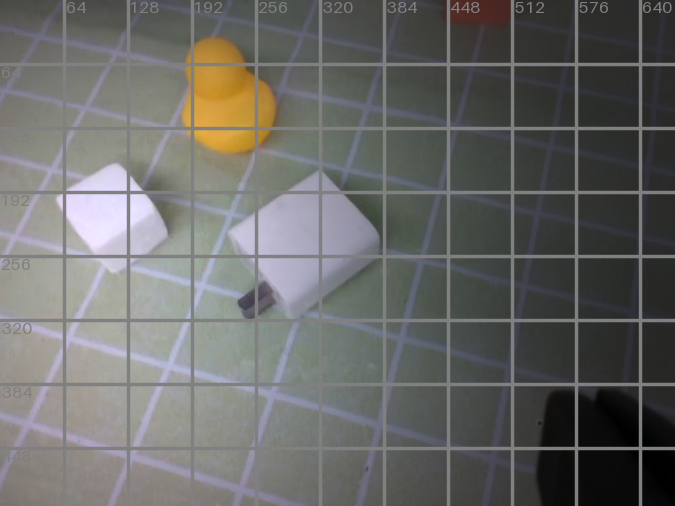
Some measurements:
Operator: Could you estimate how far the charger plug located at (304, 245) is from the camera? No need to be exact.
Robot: 0.29 m
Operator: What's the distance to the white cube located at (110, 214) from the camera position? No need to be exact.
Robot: 0.29 m
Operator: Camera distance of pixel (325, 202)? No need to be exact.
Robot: 0.29 m
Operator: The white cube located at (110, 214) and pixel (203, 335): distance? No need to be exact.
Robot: 0.07 m
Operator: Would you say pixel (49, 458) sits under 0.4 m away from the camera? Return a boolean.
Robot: true
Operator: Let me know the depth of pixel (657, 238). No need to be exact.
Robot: 0.32 m
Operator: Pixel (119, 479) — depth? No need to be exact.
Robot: 0.27 m
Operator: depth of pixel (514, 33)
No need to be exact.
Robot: 0.38 m
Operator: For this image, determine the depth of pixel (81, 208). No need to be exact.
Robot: 0.29 m
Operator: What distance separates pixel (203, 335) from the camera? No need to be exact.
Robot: 0.30 m
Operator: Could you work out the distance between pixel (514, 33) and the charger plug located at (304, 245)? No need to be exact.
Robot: 0.20 m
